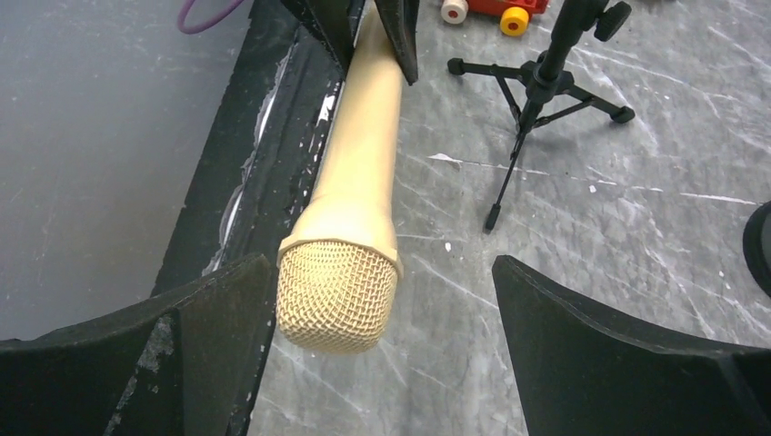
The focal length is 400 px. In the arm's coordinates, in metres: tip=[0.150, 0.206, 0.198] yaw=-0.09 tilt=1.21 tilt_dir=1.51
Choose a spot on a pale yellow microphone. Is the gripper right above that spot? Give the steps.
Pale yellow microphone: pixel (341, 272)
Spot straight below the gripper: (377, 265)
Offset right in the image ~ -0.012 m
Offset up in the image ~ -0.005 m
Image right, in the arm's axes = (cos(yaw), sin(yaw)) = (cos(-0.09), sin(-0.09)) = (0.996, -0.090)
Image up, in the arm's axes = (-sin(yaw), cos(yaw)) = (0.090, 0.996)
Move = offset right * image right + offset up * image up = -0.012 * (0.996, -0.090) + (-0.005) * (0.090, 0.996) = (-0.012, -0.004) m
Target = tip + move = (0.150, 0.206) + (-0.012, -0.004) = (0.138, 0.202) m
Length of the move = sqrt((-0.012)**2 + (-0.004)**2) = 0.013 m
Lined up (within 0.02 m)? 0.013 < 0.02, so yes
